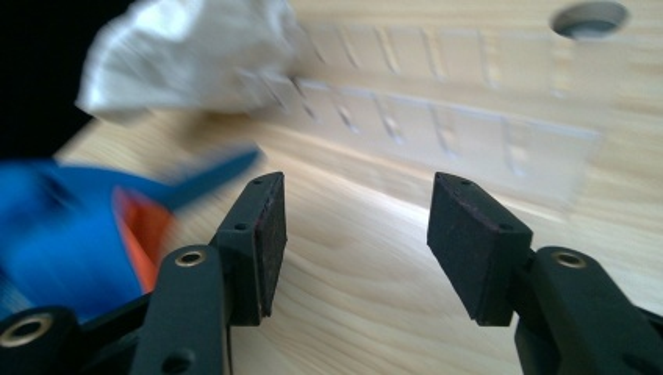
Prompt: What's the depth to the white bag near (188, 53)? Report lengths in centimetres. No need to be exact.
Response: That's 26 centimetres.

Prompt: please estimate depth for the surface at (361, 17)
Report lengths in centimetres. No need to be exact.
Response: The depth is 39 centimetres.

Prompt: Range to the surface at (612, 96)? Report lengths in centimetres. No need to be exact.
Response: I'd say 22 centimetres.

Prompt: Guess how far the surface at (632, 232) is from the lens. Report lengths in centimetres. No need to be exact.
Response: Its depth is about 17 centimetres.

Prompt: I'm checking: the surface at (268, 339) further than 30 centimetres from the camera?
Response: No.

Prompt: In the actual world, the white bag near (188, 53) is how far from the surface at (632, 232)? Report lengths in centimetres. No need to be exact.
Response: My estimate is 31 centimetres.

